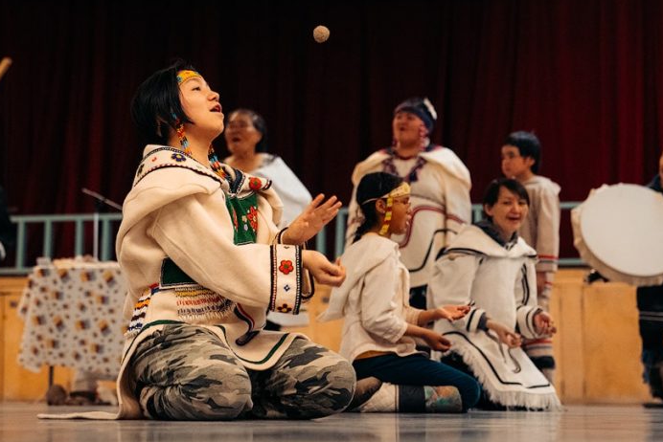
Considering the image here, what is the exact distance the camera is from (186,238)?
3.38 m

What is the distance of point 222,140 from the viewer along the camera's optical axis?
31.9ft

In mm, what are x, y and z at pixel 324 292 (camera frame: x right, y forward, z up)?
(-42, 7622, -413)

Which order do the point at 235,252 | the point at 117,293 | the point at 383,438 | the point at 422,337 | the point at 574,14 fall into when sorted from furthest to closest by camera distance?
the point at 574,14
the point at 117,293
the point at 422,337
the point at 235,252
the point at 383,438

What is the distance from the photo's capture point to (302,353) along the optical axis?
11.5ft

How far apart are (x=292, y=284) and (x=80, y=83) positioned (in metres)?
6.81

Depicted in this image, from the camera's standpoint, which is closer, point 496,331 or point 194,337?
point 194,337

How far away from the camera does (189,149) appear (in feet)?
11.8

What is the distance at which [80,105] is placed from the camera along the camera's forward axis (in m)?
9.83

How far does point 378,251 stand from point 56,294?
2623mm

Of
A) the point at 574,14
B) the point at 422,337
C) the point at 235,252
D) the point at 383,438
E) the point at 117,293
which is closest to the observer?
the point at 383,438

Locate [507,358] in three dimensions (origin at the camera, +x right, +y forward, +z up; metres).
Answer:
(0.66, 4.99, -0.52)

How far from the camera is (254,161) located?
20.2ft

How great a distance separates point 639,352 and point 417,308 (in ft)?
8.10

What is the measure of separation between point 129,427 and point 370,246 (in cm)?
160

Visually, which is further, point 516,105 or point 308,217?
point 516,105

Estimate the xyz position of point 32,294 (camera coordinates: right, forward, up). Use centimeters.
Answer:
(-151, 664, -37)

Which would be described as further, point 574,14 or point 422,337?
point 574,14

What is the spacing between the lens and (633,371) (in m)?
7.25

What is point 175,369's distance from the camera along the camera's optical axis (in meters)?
3.28

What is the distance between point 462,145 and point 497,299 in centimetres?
421

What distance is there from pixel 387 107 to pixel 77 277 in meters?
3.50

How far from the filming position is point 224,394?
325 centimetres
